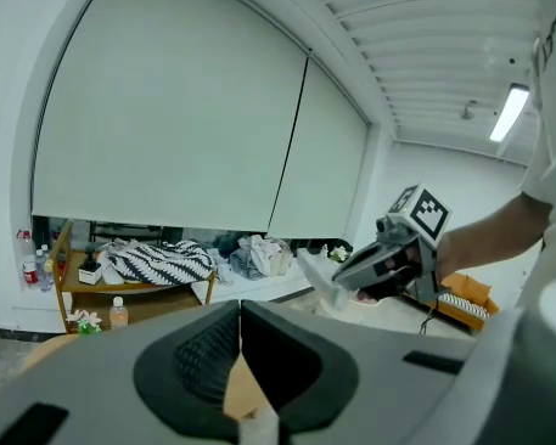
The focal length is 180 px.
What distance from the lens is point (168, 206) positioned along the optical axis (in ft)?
3.39

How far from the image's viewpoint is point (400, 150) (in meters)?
3.34

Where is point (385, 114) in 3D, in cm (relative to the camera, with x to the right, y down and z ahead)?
(179.4, -168.6, 259.4)

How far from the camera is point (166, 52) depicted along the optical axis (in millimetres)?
702

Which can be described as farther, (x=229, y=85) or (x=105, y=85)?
(x=229, y=85)

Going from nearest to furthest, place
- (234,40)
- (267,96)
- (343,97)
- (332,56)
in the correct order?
(234,40) → (267,96) → (332,56) → (343,97)

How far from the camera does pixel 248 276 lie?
1.52m

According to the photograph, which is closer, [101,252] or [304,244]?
[101,252]

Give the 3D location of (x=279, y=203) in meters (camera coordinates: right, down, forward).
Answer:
(0.014, -0.180, 1.761)

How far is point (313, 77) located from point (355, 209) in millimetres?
2064

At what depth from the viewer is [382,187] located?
3.38m

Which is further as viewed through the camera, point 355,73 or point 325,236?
point 325,236

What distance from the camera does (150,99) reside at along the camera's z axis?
75.2 centimetres

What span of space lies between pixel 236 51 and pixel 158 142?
89.2cm

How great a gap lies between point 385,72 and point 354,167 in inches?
54.82

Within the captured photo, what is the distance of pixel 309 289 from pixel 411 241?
92.35 inches

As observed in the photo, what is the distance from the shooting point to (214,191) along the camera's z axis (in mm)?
1245

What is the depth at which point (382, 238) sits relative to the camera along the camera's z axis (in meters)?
0.29

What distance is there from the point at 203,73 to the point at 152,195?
864mm

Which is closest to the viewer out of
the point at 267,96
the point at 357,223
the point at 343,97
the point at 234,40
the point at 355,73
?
the point at 234,40

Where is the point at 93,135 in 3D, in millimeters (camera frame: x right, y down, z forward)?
(-946, -458, 601)

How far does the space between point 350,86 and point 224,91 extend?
180.0cm

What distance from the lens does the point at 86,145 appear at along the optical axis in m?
0.59
